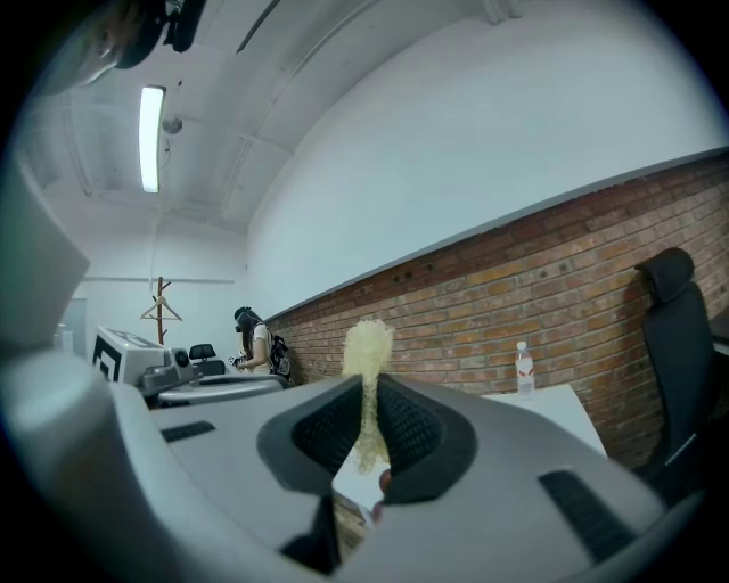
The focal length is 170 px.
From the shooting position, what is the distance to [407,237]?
2.319 feet

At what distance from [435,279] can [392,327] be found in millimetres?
345

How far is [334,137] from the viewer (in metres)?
1.07

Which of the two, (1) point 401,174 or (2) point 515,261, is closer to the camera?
(2) point 515,261

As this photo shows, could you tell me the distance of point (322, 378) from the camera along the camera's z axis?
133.8 cm

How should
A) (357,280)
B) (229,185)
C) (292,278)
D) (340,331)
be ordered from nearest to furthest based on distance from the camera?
(357,280)
(340,331)
(292,278)
(229,185)

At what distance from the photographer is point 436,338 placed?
76.2cm

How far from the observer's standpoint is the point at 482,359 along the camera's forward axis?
0.63 meters

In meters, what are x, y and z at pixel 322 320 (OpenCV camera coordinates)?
(-0.380, 0.236, 1.329)

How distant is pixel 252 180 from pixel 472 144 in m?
2.54

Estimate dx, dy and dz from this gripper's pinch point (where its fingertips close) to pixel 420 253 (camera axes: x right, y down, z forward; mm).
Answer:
(223, -216, 609)

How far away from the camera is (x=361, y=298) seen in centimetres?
106.4

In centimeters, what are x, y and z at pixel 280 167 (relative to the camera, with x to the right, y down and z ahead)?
(-113.9, -156.1, 175.9)

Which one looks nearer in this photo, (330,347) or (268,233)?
(330,347)

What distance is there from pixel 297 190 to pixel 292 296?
96.9cm

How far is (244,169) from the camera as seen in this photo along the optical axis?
1600mm

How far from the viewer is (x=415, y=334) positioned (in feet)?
2.74

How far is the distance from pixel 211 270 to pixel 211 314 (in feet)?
2.31

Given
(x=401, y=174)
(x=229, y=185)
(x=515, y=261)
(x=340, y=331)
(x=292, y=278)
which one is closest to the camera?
(x=515, y=261)

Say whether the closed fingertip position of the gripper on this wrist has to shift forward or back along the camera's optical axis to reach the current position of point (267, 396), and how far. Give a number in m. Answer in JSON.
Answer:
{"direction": "back", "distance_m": 0.048}

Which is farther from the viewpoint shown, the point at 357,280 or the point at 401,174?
the point at 357,280

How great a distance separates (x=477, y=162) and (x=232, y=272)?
322.2 centimetres

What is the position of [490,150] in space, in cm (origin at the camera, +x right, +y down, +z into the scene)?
(45.6, -53.6, 46.6)

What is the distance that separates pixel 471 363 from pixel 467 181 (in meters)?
0.75

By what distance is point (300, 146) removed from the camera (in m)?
1.46

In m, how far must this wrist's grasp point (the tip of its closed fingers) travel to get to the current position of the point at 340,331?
1.13

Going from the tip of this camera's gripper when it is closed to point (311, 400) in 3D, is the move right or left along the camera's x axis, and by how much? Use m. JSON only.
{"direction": "left", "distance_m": 0.019}
